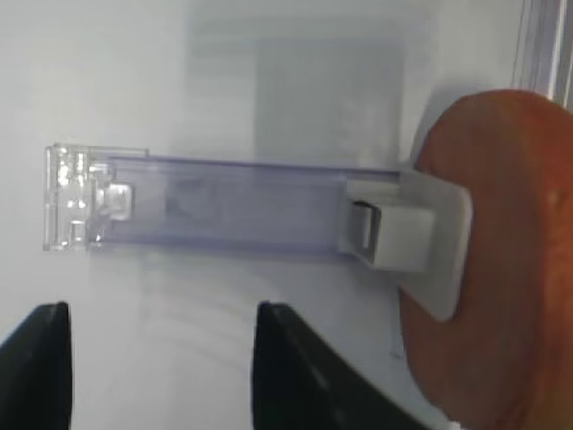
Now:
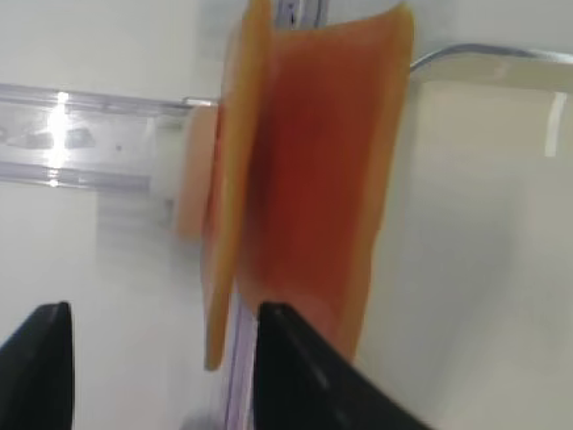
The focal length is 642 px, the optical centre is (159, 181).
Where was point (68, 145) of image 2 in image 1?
out of view
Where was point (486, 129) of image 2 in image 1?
out of view
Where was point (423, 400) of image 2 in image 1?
out of view
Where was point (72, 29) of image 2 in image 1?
out of view
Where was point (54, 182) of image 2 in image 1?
out of view
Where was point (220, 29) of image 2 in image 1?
out of view
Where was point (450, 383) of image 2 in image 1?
out of view
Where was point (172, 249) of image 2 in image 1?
out of view
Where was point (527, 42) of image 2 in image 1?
out of view
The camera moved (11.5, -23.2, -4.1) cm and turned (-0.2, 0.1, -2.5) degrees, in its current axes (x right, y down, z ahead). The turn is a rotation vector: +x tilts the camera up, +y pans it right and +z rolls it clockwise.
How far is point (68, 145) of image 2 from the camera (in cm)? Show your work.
Same point in image 1: out of view, so can't triangulate
Depth ≈ 23.4 cm
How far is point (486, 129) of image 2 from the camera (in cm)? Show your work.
Same point in image 1: out of view, so can't triangulate
Depth ≈ 22.7 cm
